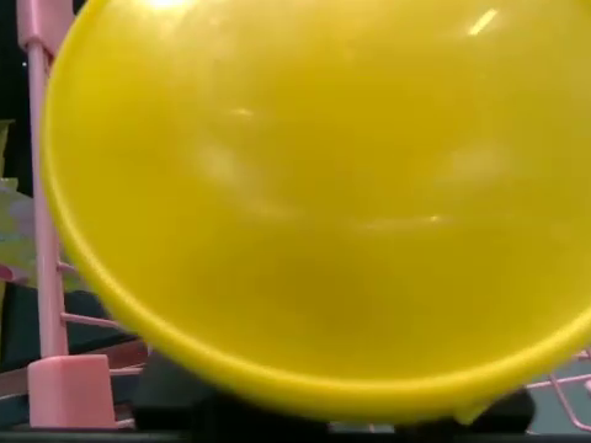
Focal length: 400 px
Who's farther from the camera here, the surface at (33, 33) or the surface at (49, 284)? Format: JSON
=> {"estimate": "surface at (33, 33)"}
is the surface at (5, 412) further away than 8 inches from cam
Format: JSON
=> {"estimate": true}
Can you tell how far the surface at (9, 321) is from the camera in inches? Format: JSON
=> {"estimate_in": 15.1}
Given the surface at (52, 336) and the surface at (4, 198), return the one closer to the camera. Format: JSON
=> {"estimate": "surface at (52, 336)"}
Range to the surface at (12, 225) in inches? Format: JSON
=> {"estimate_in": 10.2}
